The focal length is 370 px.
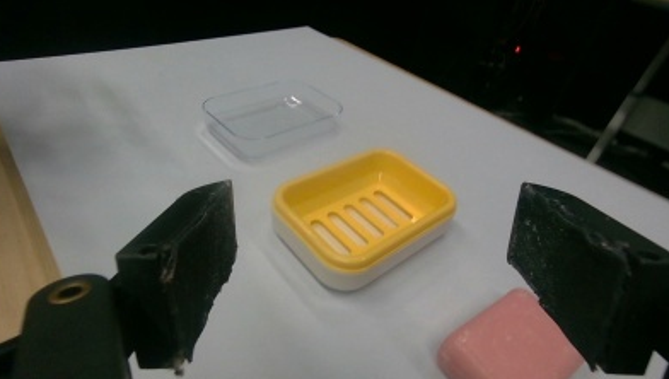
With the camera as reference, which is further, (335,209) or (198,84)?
(198,84)

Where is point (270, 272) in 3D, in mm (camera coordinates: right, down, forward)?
(-45, 58, 260)

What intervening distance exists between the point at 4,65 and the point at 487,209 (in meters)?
0.58

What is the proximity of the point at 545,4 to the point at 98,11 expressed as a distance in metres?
1.61

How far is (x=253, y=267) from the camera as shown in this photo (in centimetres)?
26.2

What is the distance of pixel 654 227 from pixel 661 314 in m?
0.38

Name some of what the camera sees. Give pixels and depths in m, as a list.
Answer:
- pink soap [509, 352]: 0.202 m

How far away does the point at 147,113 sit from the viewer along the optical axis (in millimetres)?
403

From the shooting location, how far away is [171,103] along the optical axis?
0.42 meters

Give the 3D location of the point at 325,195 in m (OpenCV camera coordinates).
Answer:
(-0.008, 0.005, 0.304)

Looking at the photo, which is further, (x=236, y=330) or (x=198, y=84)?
(x=198, y=84)

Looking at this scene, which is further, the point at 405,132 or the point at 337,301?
the point at 405,132

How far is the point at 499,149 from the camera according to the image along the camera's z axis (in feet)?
1.43

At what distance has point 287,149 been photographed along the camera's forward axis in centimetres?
38.2

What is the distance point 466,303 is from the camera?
26.0 cm

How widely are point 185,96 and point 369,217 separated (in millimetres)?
285

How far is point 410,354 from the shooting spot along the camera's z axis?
226mm

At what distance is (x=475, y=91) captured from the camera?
1.78 m
